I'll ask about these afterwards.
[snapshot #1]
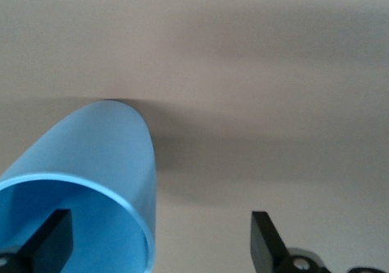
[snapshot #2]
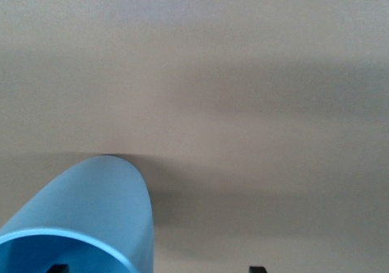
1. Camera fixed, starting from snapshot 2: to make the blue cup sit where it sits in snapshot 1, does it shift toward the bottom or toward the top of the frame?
Toward the top.
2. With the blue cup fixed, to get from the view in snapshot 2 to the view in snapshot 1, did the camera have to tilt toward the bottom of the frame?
Yes.
